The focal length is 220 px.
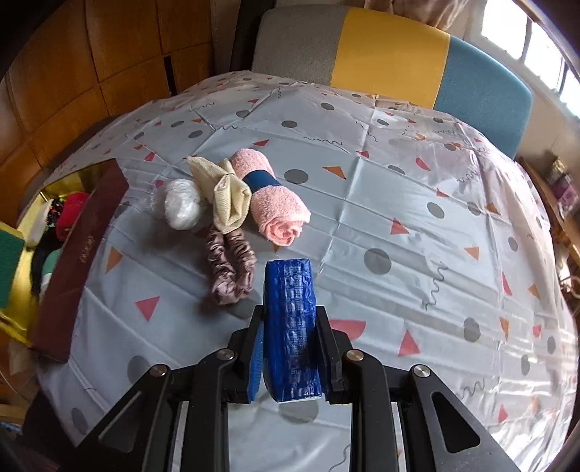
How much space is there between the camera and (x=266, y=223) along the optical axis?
19.4 cm

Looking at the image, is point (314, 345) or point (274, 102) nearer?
point (314, 345)

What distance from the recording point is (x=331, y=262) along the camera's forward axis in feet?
0.686

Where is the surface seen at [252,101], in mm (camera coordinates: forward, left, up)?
(411, 81, 341)

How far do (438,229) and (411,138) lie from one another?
26.0 centimetres

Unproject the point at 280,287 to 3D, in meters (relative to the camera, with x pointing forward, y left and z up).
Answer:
(0.111, 0.004, -0.016)

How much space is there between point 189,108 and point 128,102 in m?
0.706

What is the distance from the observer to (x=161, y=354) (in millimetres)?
151

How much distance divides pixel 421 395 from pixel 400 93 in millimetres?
837

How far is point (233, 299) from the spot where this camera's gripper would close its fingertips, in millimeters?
58

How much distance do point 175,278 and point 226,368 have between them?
0.147 metres

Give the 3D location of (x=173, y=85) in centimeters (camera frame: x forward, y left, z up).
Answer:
(82.7, 62.2, 90.8)

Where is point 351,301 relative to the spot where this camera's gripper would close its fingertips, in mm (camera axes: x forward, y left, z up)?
(60, -55, -6)

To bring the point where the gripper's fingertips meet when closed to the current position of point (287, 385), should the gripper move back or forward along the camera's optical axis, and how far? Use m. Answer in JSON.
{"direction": "back", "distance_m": 0.045}

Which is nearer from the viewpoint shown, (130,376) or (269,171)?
(130,376)

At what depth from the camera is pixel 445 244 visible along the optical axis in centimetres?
22.9

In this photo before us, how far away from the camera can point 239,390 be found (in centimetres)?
6.2

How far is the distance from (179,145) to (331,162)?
25.3 centimetres

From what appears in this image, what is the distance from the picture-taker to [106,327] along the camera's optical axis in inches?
6.09

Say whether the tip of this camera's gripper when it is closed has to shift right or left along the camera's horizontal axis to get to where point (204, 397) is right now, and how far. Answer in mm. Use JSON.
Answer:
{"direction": "left", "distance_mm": 26}

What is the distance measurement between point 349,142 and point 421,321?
0.316 meters

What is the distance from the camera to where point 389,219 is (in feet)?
0.803

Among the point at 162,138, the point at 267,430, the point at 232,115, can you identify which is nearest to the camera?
the point at 267,430

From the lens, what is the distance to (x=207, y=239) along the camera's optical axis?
19.9 cm

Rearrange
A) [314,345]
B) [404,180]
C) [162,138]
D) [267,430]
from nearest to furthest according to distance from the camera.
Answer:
[314,345] < [267,430] < [404,180] < [162,138]

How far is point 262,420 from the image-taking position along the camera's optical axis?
13.3 centimetres

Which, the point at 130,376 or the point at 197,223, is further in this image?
the point at 197,223
